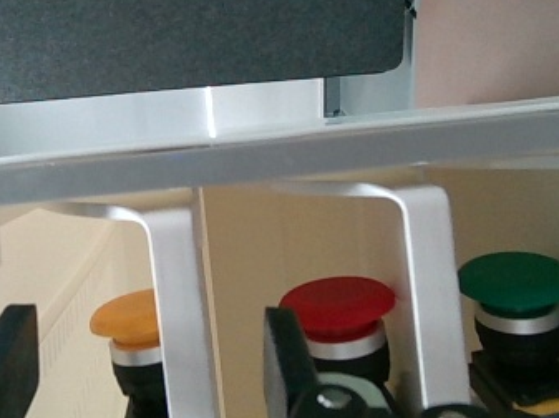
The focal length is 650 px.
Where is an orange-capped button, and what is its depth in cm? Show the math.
Pixel: (130, 332)
Edges: (119, 297), (130, 352)
Span in the image = sqrt((130 - 119)**2 + (352 - 297)**2) = 56 px
Physical span ~ 1.9 cm
Depth = focal length * physical span / span in the image = 650 * 1.9 / 56 = 22.1 cm
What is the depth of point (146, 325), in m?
0.216
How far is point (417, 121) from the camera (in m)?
0.169
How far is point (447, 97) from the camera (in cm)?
54.6
